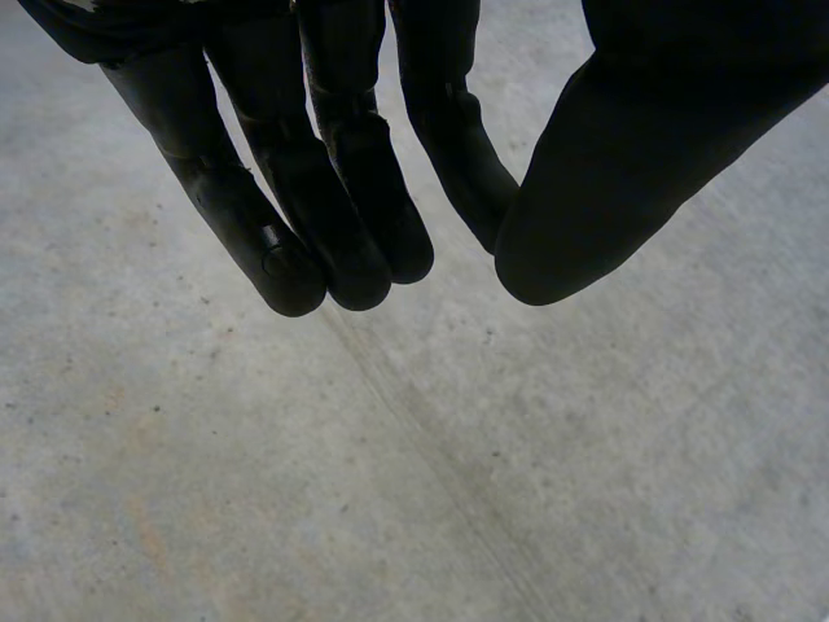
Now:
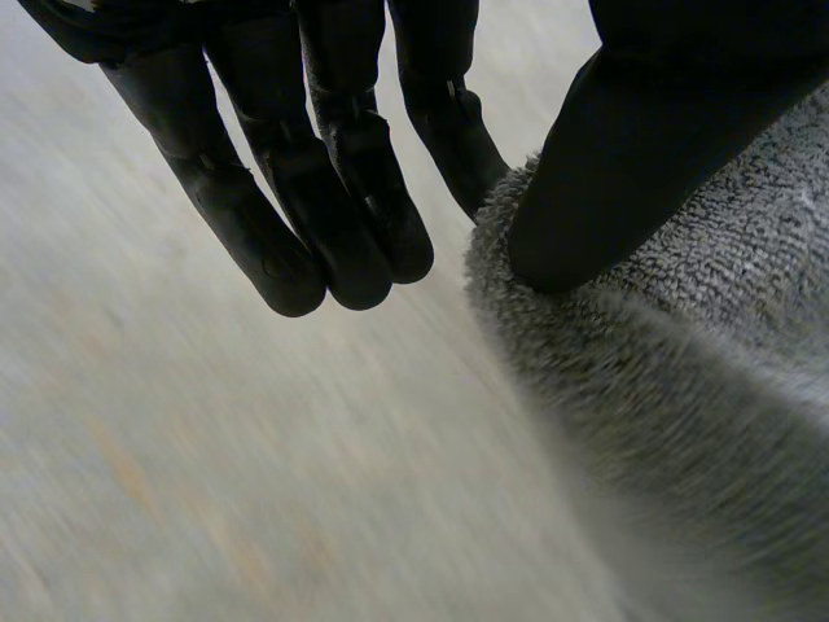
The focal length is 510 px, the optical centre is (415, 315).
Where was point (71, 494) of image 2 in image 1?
[104, 556]
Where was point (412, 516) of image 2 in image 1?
[381, 595]
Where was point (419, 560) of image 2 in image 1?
out of view
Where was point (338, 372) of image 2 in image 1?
[332, 469]
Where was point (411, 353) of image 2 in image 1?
[392, 458]
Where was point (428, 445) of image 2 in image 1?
[399, 536]
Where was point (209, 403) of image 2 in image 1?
[225, 487]
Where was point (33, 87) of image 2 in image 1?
[110, 211]
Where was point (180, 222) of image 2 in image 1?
[217, 333]
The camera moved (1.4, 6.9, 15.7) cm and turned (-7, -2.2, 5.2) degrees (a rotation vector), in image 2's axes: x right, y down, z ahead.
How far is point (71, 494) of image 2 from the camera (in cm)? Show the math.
Same point in image 1: (104, 556)
Lens distortion: small
Corrected for the turn = (104, 556) rotated by (7, 2.2, -5.2) degrees = (163, 503)
Disparity in x = 163 - 71 = 92 px
Pixels from centre = 163 - 415 = -252 px
Depth = (focal length * move right - pixels from centre * move ahead) / disparity = (510 * 1.4 - (-252) * 15.7) / 92 = (714 - (-3956.4)) / 92 = 4670.4 / 92 = 50.8 cm
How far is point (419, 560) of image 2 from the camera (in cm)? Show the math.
Same point in image 1: out of view, so can't triangulate
Estimated depth ≈ 49.1 cm
